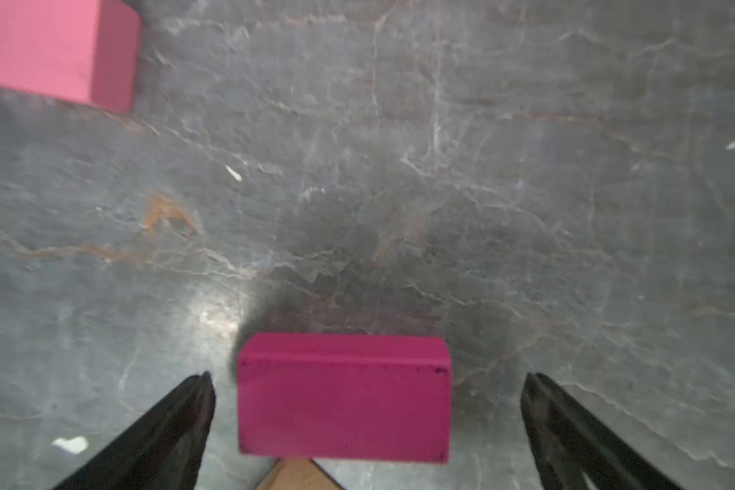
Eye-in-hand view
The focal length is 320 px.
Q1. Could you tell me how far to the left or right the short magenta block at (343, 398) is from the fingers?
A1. left by 7 mm

